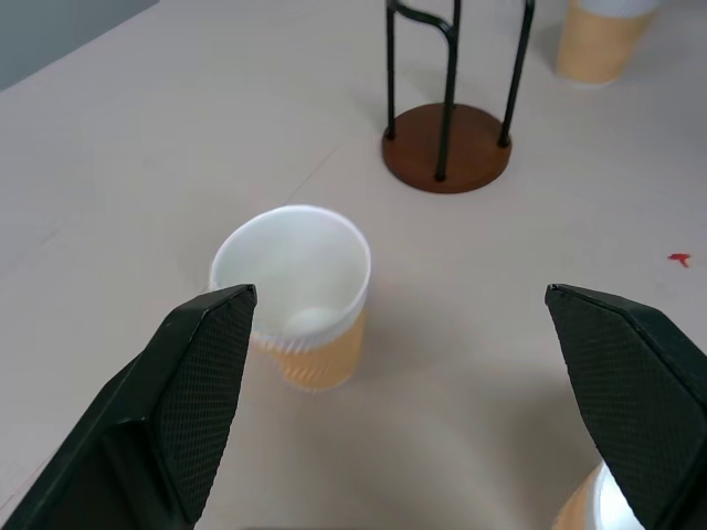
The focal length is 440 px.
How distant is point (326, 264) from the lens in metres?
0.228

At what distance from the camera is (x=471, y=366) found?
0.819ft

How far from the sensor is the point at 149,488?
6.2 cm

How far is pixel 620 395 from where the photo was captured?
0.247ft

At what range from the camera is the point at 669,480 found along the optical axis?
6.4 cm

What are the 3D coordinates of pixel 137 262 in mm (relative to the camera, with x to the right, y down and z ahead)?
(-158, -3, 319)

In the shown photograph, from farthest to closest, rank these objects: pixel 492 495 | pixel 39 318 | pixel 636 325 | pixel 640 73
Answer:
1. pixel 640 73
2. pixel 39 318
3. pixel 492 495
4. pixel 636 325

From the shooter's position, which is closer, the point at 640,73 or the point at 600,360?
the point at 600,360

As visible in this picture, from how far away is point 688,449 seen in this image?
0.061 metres

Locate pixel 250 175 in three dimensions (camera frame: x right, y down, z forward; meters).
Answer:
(-0.085, -0.077, 0.362)

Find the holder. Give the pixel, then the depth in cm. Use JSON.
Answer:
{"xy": [447, 147], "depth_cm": 31.2}

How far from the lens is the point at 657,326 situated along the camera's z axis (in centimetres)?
7.2

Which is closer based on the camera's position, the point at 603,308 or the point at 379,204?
the point at 603,308

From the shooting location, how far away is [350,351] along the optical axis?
0.719ft

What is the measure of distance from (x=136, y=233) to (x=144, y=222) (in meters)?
0.012

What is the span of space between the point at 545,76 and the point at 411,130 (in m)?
0.145

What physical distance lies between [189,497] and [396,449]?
0.178 meters

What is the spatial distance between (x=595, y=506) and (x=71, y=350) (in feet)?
0.982
